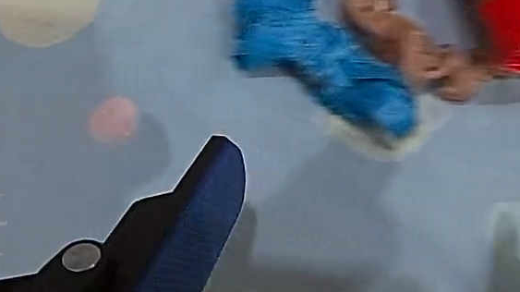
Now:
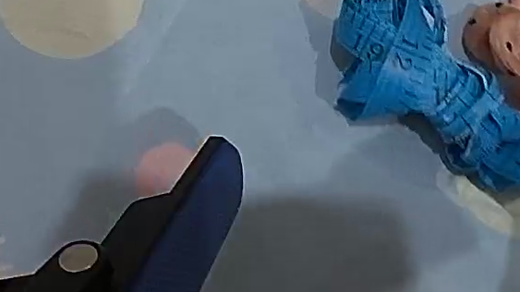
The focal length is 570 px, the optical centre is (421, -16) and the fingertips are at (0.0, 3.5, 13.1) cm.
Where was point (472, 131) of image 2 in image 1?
[328, 72]
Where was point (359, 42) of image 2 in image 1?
[244, 12]
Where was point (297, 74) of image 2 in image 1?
[207, 43]
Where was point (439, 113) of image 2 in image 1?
[303, 59]
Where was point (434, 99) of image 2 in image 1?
[299, 48]
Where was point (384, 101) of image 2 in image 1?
[261, 52]
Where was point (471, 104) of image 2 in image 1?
[327, 51]
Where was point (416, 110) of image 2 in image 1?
[284, 57]
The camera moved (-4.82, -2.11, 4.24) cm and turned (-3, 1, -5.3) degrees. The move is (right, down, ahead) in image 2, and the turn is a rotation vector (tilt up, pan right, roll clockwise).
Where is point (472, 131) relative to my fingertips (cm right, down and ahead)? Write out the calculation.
Same point in image 1: (328, 72)
Lens distortion: small
Corrected for the turn = (328, 72) rotated by (3, -1, 5.3) degrees = (312, 33)
Disparity in x = 312 − 472 = -160 px
Pixels from centre = 312 − 421 = -109 px
Depth = (focal length × move right − pixels from centre × move ahead) / disparity = (570 × (-4.82) − (-109) × 4.24) / (-160) = (-2747.4 − (-462.16)) / (-160) = -2285.24 / (-160) = 14.3 cm
Right of the camera = (x − centre x) × depth / focal length = (472 − 421) × 14.3 / 570 = 1.3 cm
Down from the camera = (y − centre y) × depth / focal length = (131 − (-16)) × 14.3 / 570 = 3.7 cm
From the fingertips = (right, down, depth) − fingertips = (1.3, 3.7, 14.3) − (0.0, 3.5, 13.1) = (1.3, 0.2, 1.2) cm
Would the fingertips close on that exact spot? maybe
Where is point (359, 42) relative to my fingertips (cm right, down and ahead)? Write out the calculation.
Same point in image 1: (244, 12)
Lens distortion: small
Corrected for the turn = (244, 12) rotated by (3, -1, 5.3) degrees = (233, -35)
Disparity in x = 233 − 359 = -126 px
Pixels from centre = 233 − 421 = -188 px
Depth = (focal length × move right − pixels from centre × move ahead) / disparity = (570 × (-4.82) − (-188) × 4.24) / (-126) = (-2747.4 − (-797.12)) / (-126) = -1950.28 / (-126) = 15.5 cm
Right of the camera = (x − centre x) × depth / focal length = (359 − 421) × 15.5 / 570 = -1.7 cm
Down from the camera = (y − centre y) × depth / focal length = (42 − (-16)) × 15.5 / 570 = 1.6 cm
From the fingertips = (right, down, depth) − fingertips = (-1.7, 1.6, 15.5) − (0.0, 3.5, 13.1) = (-1.7, -1.9, 2.4) cm
Would the fingertips close on that exact spot? no
